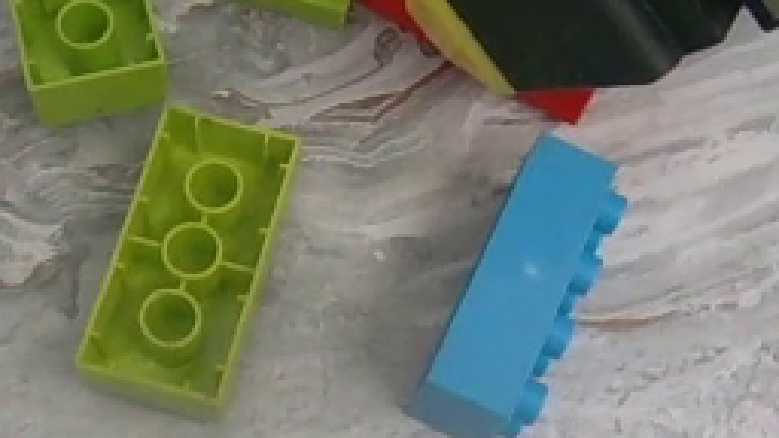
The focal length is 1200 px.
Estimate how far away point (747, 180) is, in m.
0.30
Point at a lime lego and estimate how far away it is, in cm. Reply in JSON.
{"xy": [196, 257], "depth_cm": 26.8}
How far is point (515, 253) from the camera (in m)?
0.25
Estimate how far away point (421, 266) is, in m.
0.28
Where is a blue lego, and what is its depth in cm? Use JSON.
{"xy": [524, 290], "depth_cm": 25.1}
